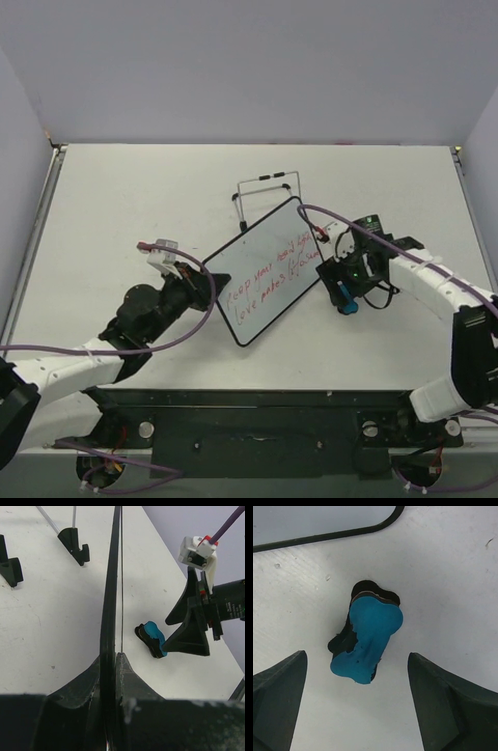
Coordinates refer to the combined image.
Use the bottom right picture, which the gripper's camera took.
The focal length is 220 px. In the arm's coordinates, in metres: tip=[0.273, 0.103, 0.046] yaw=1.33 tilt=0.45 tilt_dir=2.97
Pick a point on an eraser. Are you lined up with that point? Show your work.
Eraser: at (368, 636)
Where the gripper would land: (357, 643)
Error right in the image ≈ 0.009 m
Error up in the image ≈ 0.007 m
Image right, in the arm's axes = (cos(yaw), sin(yaw)) = (cos(1.33), sin(1.33)) = (0.238, 0.971)
Image up, in the arm's axes = (-sin(yaw), cos(yaw)) = (-0.971, 0.238)
Move = error right × image right + error up × image up = 0.009 × (0.238, 0.971) + 0.007 × (-0.971, 0.238) = (-0.005, 0.010) m
New position = tip + move = (0.273, 0.103) + (-0.005, 0.010) = (0.268, 0.113) m
Distance to move = √((-0.005)² + 0.010²) = 0.011 m
Lined up (within 0.02 m)? 0.011 < 0.02, so yes
